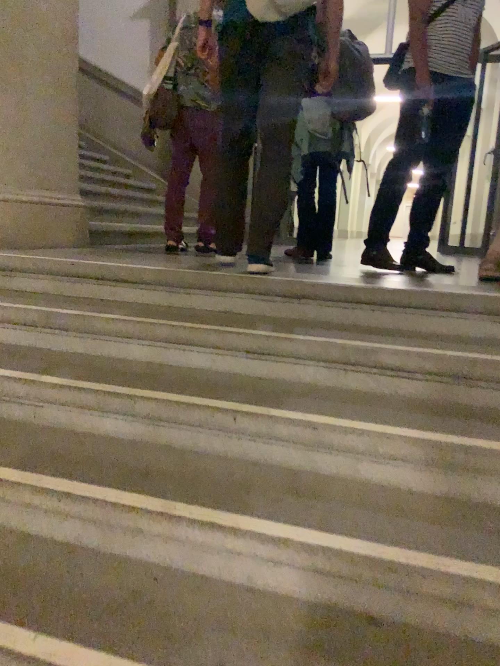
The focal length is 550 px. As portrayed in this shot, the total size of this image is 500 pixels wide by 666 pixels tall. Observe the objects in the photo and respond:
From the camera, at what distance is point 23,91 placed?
279 cm

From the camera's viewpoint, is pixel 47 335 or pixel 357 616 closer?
pixel 357 616

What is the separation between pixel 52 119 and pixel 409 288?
219 cm

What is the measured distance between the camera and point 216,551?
1296mm

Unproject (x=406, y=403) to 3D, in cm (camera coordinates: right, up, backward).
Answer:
(46, -23, -162)

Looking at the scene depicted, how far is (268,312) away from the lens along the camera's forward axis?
6.70ft

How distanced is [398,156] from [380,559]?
221cm

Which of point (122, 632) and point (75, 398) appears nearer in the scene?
point (122, 632)

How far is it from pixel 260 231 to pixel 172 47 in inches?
83.0

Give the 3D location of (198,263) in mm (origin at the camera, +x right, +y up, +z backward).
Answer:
(-224, 277, -2418)

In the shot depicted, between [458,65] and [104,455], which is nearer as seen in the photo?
[104,455]

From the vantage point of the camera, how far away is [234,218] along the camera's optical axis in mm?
2500

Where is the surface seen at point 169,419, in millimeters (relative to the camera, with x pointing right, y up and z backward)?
(-237, -277, -1633)

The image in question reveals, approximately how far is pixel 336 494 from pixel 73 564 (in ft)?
2.15

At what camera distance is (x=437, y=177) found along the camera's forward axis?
9.52 feet

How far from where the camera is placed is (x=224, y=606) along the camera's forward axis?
1181 mm

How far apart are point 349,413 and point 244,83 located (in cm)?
152

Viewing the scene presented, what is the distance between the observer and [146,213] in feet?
14.7

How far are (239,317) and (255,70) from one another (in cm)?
107

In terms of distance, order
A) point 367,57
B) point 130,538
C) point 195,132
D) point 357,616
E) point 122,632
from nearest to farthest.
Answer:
point 122,632 < point 357,616 < point 130,538 < point 367,57 < point 195,132

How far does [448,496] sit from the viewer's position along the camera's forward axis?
1.38 meters

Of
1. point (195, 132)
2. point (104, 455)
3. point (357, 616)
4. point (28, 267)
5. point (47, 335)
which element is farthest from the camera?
point (195, 132)

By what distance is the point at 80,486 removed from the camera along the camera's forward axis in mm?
1349
